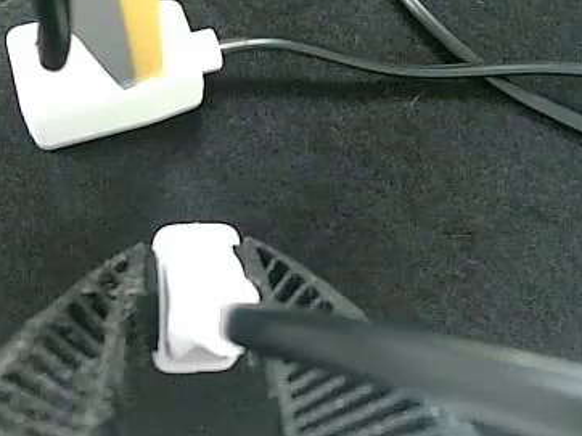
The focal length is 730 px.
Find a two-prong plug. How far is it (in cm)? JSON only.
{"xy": [190, 322], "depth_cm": 11.8}
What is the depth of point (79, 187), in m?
0.199
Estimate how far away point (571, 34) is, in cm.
23.7
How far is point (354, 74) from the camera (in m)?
0.222
